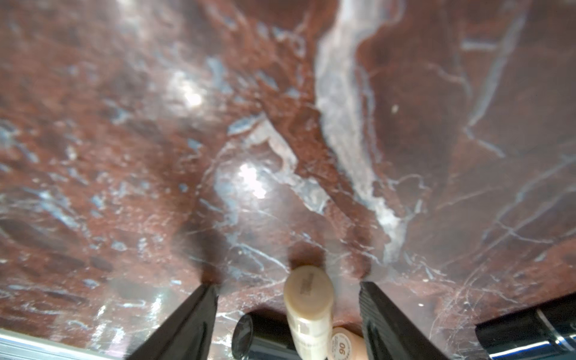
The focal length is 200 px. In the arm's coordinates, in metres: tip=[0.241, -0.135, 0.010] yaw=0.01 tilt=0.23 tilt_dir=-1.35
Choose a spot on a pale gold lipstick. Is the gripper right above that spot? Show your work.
Pale gold lipstick: pixel (308, 299)
Going straight down, the gripper lands at: (286, 293)
Gap right in the picture ≈ 0.007 m
Gap up in the picture ≈ 0.022 m (as if seen from straight overhead; perspective puts the point's pixel below the landing spot)
Picture right, in the arm's axes = (cos(yaw), sin(yaw)) = (cos(0.01), sin(0.01)) = (1.000, 0.010)
Picture up, in the arm's axes = (-sin(yaw), cos(yaw)) = (-0.010, 1.000)
Move = gap right × picture right + gap up × picture up = 0.007 × (1.000, 0.010) + 0.022 × (-0.010, 1.000) = (0.007, 0.022) m
New position = tip + move = (0.241, -0.135) + (0.007, 0.022) = (0.248, -0.113) m
Length of the move = √(0.007² + 0.022²) = 0.023 m
Lined up (within 0.02 m)? 0.023 ≥ 0.02, so no
